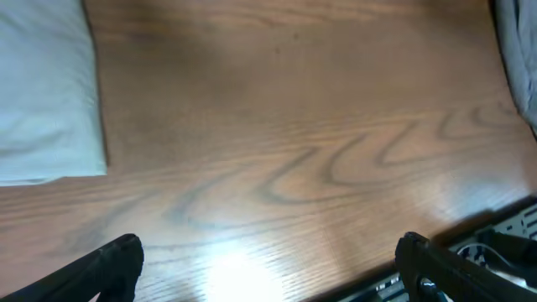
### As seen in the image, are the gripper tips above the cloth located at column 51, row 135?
no

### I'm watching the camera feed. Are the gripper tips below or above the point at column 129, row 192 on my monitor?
below

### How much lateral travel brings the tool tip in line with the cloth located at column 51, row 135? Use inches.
8.3 inches left

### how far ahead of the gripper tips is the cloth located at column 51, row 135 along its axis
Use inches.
6.7 inches

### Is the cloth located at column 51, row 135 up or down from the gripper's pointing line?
down

